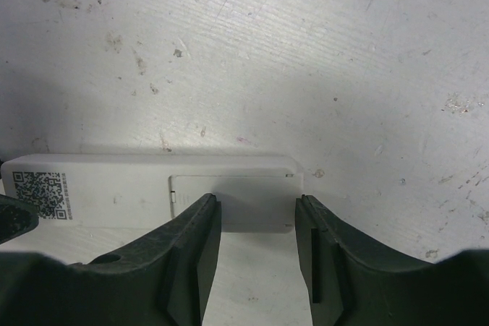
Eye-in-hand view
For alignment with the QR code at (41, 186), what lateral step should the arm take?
10.9cm to the left to line up with the QR code at (41, 186).
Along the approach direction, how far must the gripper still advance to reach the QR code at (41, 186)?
0.9cm more.
